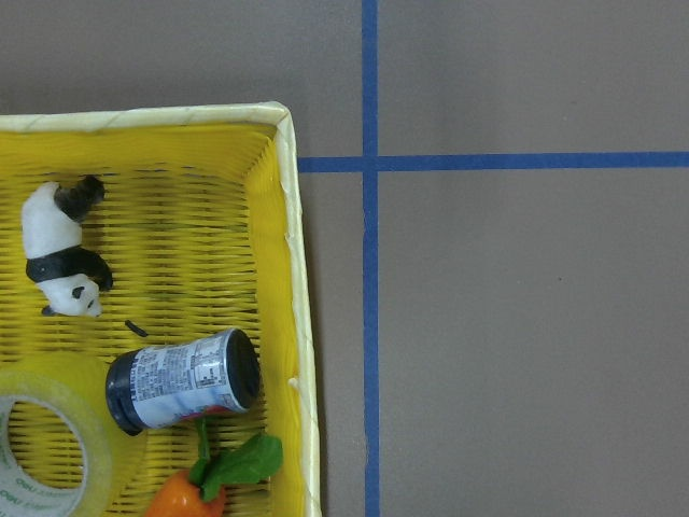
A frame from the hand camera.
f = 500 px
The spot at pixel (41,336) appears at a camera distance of 33.5 centimetres.
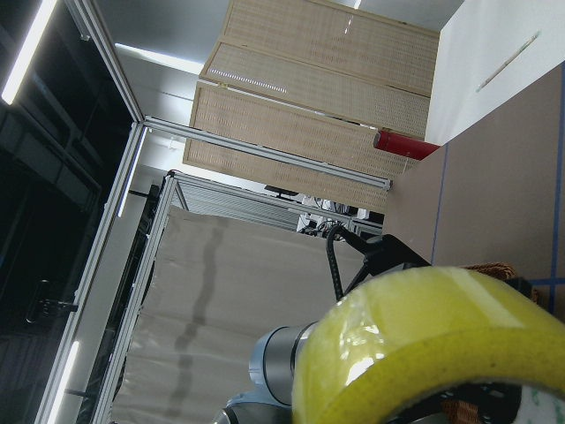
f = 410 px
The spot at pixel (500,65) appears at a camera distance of 113.2 centimetres.
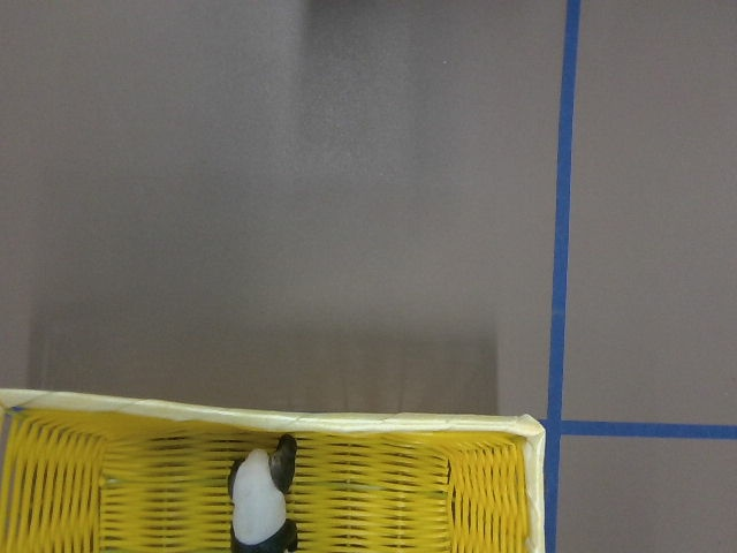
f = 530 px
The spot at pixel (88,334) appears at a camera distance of 33.5 centimetres.
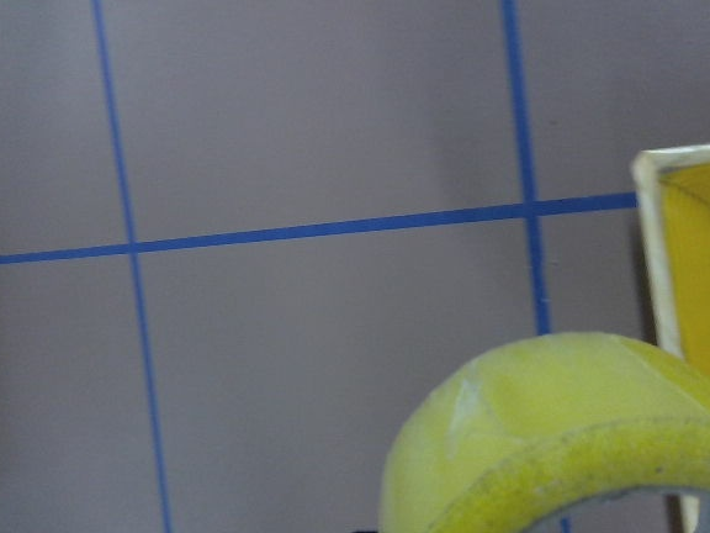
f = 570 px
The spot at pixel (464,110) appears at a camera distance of 42.7 centimetres.
